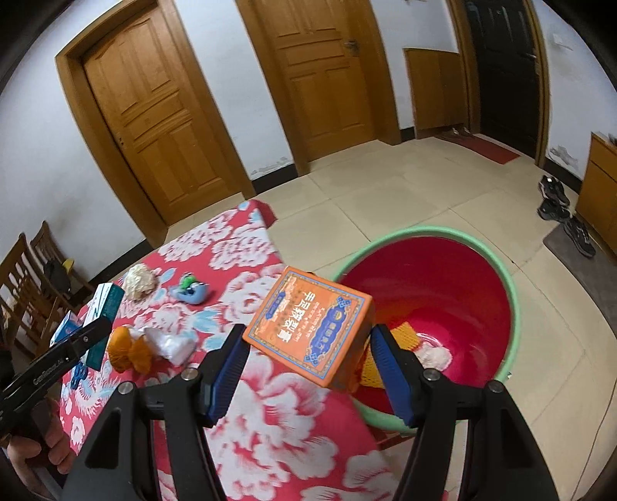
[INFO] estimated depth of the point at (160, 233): 1754 millimetres.
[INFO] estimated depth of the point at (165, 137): 1376 millimetres.
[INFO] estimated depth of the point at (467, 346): 340 millimetres.
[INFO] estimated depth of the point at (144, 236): 1602 millimetres.
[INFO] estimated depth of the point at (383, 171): 1492 millimetres.
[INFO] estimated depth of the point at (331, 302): 102 millimetres.
